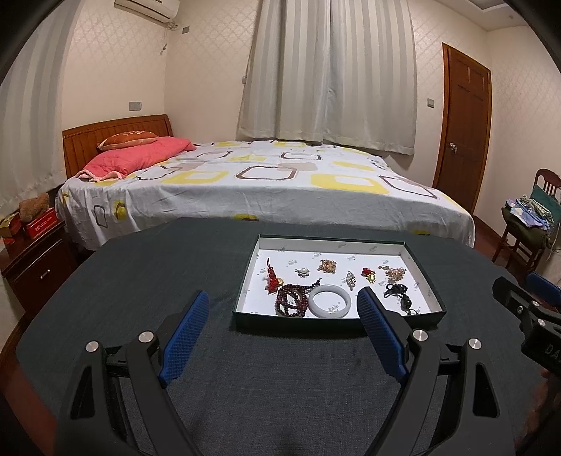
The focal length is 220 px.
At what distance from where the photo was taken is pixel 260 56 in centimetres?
142.8

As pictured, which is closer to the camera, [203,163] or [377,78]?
[203,163]

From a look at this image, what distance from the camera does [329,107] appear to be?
1641mm

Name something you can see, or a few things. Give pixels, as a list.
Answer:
- white jade bangle [330, 301]

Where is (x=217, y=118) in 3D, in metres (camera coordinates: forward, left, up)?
(1.815, 0.641, 1.145)

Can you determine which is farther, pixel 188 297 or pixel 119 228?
pixel 119 228

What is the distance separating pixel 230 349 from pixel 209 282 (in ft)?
0.491

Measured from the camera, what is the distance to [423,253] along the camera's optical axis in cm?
47.5

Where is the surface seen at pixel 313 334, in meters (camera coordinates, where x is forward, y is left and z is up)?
(0.276, -0.043, -0.138)

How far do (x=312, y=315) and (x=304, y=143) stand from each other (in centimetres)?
177.5

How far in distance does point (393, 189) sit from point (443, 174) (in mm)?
1780

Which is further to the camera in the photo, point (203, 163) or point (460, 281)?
point (203, 163)

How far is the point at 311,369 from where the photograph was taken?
0.748ft

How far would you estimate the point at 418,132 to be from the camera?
163.2cm

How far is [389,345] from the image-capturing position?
0.070 m

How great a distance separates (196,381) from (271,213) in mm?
506

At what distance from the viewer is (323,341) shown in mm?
266

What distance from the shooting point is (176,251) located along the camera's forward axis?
0.454 meters
